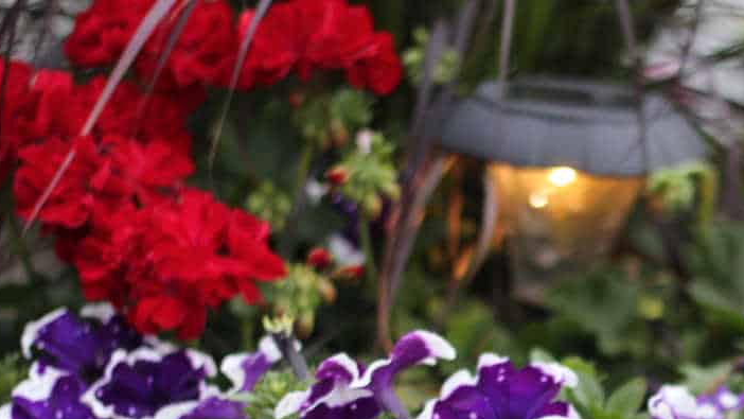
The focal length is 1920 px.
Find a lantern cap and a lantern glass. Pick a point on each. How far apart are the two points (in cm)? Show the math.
Lantern cap: at (570, 127), depth ~ 80.4 cm
Lantern glass: at (559, 215), depth ~ 84.8 cm
Difference across the image ~ 3.3 cm
Depth difference = 84.8 - 80.4 = 4.4 cm
Distance = sqrt(difference across the image**2 + depth difference**2) = sqrt(3.3**2 + 4.4**2) = 5.5 cm
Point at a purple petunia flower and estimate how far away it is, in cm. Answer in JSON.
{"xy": [497, 416], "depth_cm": 67.4}
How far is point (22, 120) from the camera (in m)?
0.756
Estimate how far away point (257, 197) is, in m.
0.806
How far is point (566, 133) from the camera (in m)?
0.802
